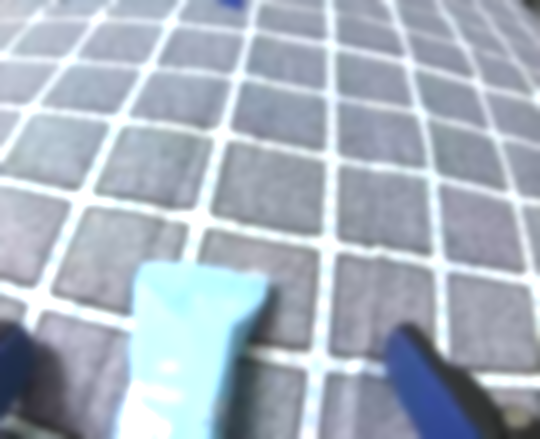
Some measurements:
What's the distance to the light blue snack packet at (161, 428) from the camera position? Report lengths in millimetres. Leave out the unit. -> 88
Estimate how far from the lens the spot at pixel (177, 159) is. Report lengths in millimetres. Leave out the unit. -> 148
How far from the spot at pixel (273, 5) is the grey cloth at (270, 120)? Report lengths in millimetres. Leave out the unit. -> 103
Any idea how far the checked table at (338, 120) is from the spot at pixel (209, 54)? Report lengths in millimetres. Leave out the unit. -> 71
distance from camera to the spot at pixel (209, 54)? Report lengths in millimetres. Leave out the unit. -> 190
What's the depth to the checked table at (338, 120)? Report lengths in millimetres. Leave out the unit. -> 172
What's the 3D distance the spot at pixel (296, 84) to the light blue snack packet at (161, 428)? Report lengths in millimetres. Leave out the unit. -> 149
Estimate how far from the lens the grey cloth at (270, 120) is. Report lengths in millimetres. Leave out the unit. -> 166
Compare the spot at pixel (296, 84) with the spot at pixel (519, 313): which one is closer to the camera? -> spot at pixel (519, 313)
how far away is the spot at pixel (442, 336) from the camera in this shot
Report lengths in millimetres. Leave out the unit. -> 122
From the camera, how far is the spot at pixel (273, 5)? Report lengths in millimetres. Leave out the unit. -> 224
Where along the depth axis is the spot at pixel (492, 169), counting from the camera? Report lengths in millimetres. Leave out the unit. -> 168
